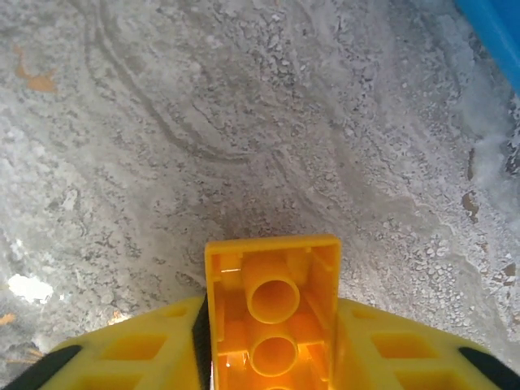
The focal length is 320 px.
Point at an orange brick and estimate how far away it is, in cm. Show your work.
Pixel: (272, 296)
Edges: (209, 312), (335, 312)
Span in pixels = 335 - 209 = 126 px
True span ≈ 3.1 cm
Distance = focal length * true span / span in pixels = 320 * 3.1 / 126 = 7.9 cm
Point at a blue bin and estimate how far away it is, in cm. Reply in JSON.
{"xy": [497, 24], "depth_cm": 6.9}
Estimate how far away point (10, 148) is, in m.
0.079
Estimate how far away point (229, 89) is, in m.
0.085
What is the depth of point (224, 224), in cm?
9.3
